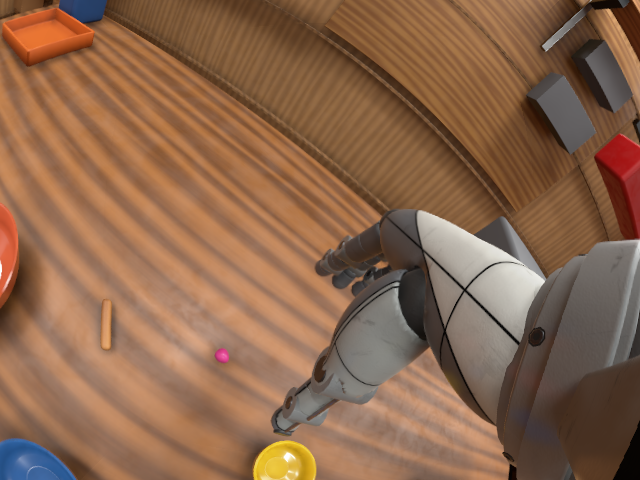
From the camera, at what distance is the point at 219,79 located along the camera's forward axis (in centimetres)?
126.0

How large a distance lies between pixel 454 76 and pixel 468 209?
0.71 meters

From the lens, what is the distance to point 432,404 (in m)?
0.45

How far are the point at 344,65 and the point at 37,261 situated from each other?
130.1 cm

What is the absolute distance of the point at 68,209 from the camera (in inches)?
10.38

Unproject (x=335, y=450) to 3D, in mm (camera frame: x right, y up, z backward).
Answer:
(22, -295, -308)

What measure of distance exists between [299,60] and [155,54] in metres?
0.78

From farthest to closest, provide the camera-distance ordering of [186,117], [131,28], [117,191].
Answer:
1. [131,28]
2. [186,117]
3. [117,191]

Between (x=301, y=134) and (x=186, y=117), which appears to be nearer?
(x=186, y=117)

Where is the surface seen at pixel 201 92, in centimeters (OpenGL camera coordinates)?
(-28.5, 35.5, -55.6)

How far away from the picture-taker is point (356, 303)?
9.4 centimetres

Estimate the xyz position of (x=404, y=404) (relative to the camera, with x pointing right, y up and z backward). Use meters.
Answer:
(0.151, -0.294, -0.417)

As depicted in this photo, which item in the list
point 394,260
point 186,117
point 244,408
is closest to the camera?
point 394,260

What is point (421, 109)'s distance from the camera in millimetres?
1119

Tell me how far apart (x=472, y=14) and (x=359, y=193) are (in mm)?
1097

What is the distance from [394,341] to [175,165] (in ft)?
1.49

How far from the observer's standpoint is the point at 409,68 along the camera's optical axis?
0.99 m

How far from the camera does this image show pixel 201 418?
24.8 cm

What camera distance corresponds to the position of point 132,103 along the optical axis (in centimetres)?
41.6

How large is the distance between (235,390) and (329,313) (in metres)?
0.20

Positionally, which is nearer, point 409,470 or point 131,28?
point 409,470

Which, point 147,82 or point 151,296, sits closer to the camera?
point 151,296

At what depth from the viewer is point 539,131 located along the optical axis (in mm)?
924
